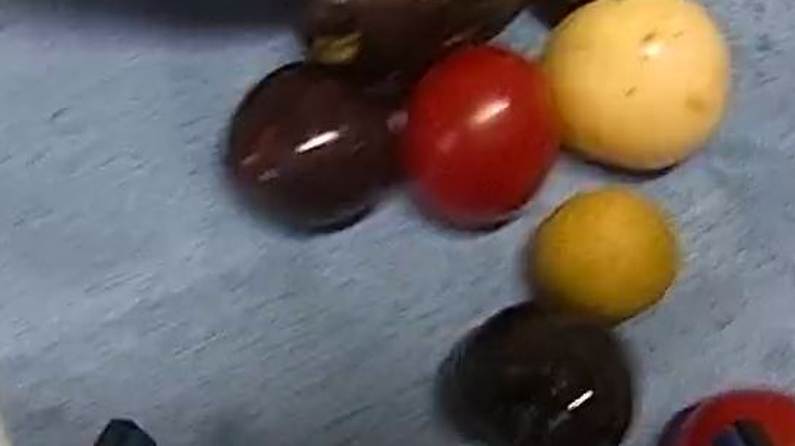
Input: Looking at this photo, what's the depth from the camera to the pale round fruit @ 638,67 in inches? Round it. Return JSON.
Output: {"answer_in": 6}
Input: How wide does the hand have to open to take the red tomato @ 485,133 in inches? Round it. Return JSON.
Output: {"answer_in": 1}
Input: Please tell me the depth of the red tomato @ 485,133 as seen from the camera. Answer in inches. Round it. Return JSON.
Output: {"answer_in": 6}
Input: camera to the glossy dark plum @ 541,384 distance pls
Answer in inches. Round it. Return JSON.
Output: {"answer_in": 6}
